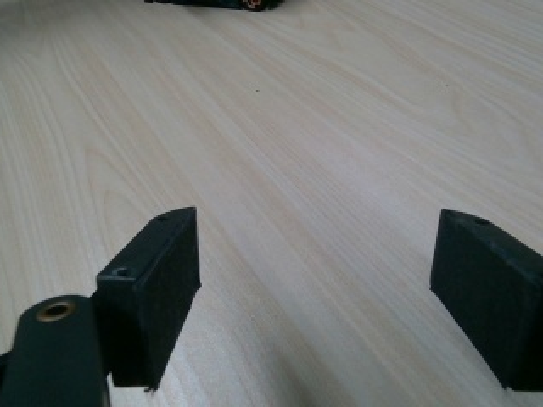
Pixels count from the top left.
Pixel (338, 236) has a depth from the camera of 15.8cm.
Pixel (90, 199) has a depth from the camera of 19.4cm.
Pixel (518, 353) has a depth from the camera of 6.8cm.
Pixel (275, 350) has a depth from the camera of 13.4cm.
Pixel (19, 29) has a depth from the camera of 33.1cm.
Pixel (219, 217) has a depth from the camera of 17.4cm.
